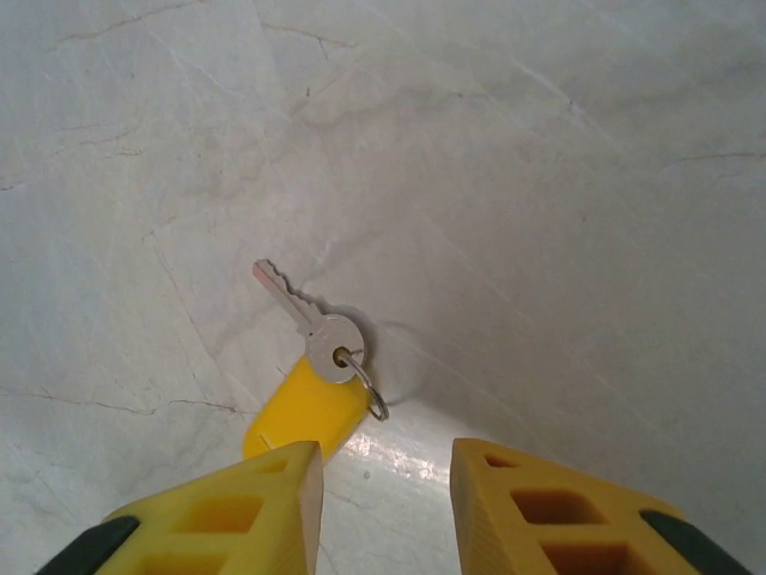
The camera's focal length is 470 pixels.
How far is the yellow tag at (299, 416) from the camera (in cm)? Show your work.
Actual size ≈ 2.2 cm
Edge pixels: (273, 397), (339, 446)
Size in pixels = √((339 - 273)² + (446 - 397)²) = 82 px
Distance = focal length · actual size / size in pixels = 470 · 2.2 / 82 = 12.6 cm
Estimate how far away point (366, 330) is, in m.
0.112
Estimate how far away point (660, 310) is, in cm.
8.4
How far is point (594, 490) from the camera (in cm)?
6.8
